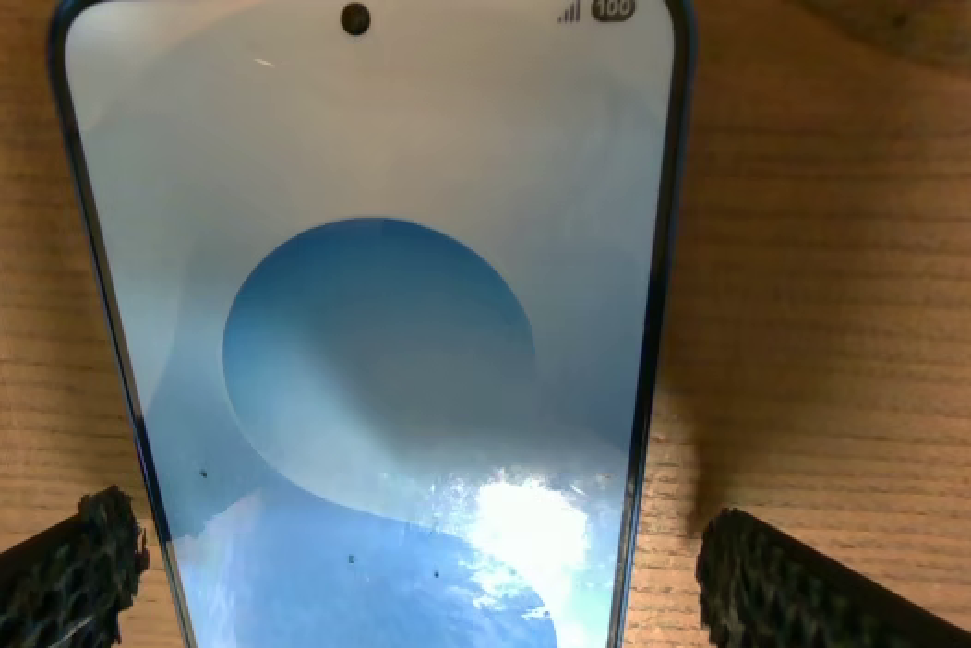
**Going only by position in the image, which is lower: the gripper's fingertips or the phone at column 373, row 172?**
the gripper's fingertips

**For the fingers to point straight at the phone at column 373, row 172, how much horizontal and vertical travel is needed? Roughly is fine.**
left 4 millimeters / up 58 millimeters

